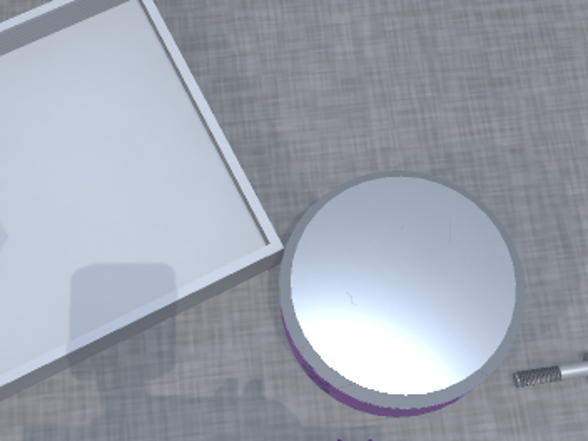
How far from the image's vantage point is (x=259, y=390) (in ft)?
1.039

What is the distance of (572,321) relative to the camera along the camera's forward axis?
1.062ft

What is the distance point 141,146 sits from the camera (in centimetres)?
34.6

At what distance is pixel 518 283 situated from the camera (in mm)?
294

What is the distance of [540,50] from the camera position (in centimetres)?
36.2

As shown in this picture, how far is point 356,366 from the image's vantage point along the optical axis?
0.284 m

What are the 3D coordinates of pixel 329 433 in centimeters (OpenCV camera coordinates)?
(1.3, 7.7, 31.1)

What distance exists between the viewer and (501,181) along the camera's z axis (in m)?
0.343

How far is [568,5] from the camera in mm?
368
